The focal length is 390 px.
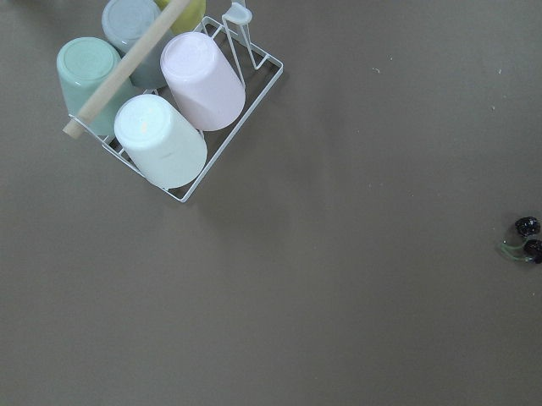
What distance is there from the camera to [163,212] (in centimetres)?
49.9

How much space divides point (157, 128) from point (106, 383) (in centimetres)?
31.3

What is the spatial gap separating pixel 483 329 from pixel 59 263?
0.52 m

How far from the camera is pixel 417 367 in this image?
461 millimetres

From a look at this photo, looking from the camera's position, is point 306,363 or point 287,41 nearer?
point 306,363

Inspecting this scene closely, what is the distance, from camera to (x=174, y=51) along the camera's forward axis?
36.8 cm

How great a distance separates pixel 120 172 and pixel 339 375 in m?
0.37

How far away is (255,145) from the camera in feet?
1.68

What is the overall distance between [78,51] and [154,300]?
287 mm

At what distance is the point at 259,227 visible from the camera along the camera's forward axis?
0.49 m

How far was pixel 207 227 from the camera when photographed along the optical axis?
0.49 metres

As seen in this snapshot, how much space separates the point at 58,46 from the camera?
54.3 cm

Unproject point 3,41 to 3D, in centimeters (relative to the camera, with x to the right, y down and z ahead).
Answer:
(-37.3, -23.0, 54.5)

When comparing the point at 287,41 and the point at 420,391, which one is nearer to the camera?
the point at 420,391

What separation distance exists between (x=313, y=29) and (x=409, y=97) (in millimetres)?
161

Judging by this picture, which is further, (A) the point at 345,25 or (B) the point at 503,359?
(A) the point at 345,25

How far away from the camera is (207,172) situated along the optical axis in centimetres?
50.8

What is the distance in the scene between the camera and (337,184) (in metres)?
0.50

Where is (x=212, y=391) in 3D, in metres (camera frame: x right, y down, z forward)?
(-0.068, 0.217, 0.460)

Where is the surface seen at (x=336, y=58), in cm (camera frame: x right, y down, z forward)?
(8.8, -19.9, 53.4)

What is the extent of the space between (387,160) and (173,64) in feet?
0.94
